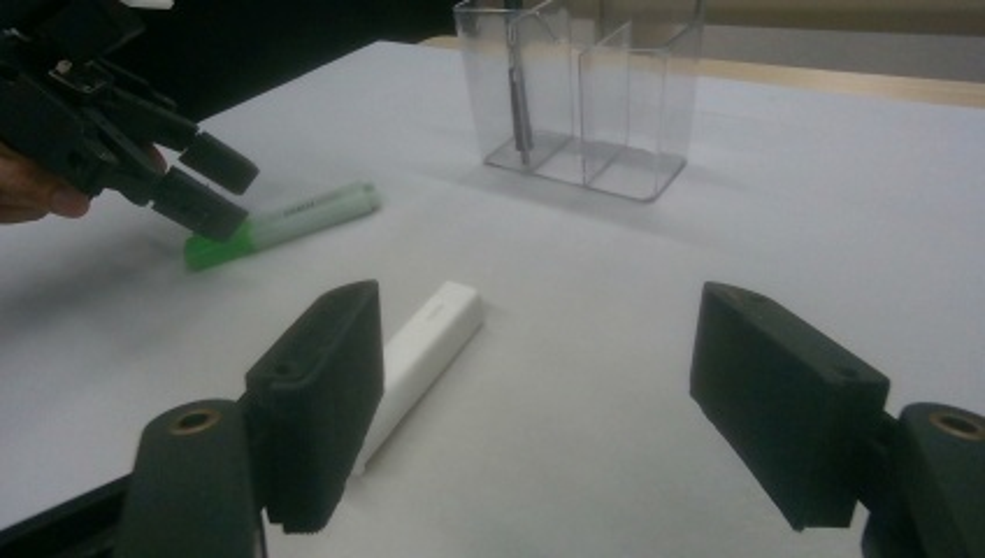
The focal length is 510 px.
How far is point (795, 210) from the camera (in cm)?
26.7
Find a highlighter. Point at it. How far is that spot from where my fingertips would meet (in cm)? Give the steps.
Where the fingertips would meet: pixel (531, 308), depth ≈ 11.2 cm
Highlighter: pixel (349, 203), depth ≈ 31.5 cm
Forward = object depth - fingertip depth = 31.5 - 11.2 = 20.3 cm
Right of the fingertips ≈ -9.7 cm
Down from the fingertips ≈ -5.4 cm
Straight-line distance = √(forward² + right² + down²) = √(20.3² + (-9.7)² + (-5.4)²) = 23.1 cm
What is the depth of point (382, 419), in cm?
18.5
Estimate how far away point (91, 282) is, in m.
0.311
